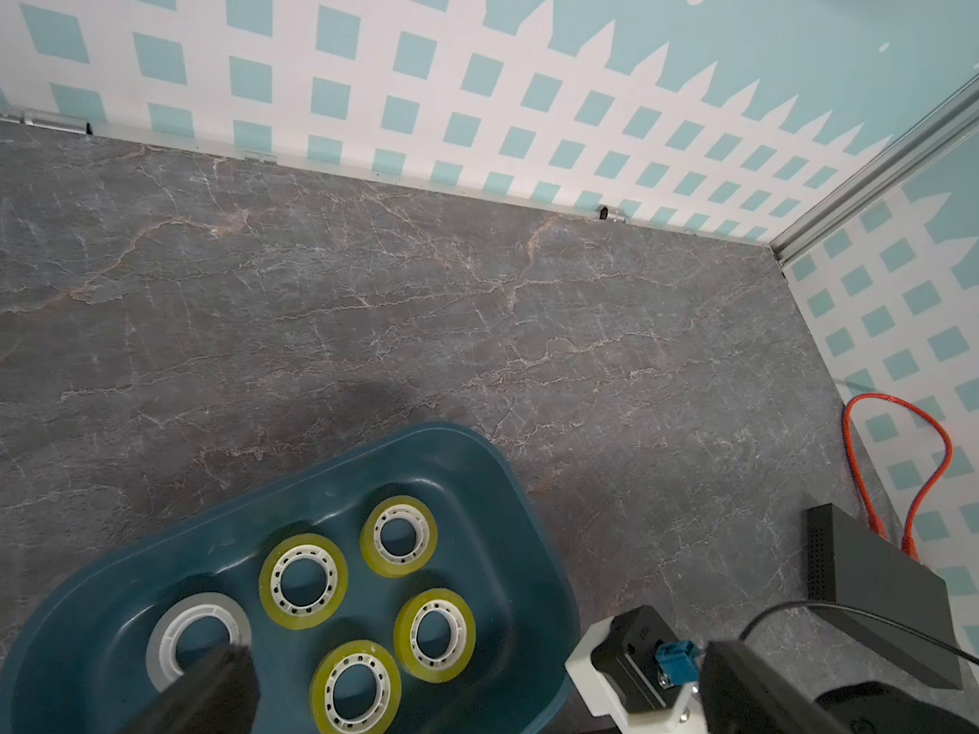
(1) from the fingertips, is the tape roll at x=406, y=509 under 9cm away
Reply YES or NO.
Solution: NO
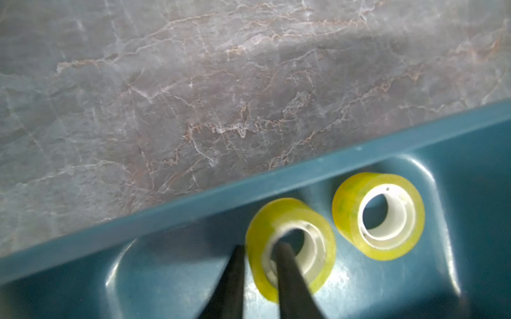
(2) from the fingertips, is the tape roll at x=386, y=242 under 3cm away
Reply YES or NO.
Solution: NO
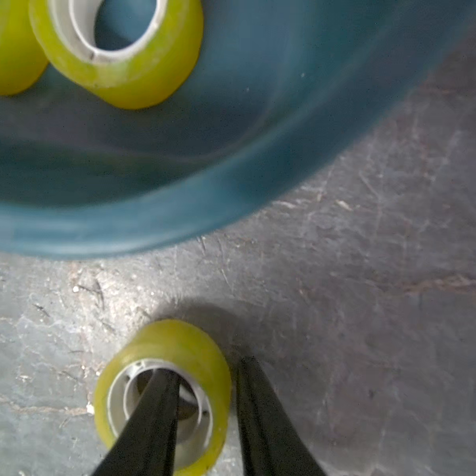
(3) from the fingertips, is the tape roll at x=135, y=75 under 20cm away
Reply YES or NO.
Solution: YES
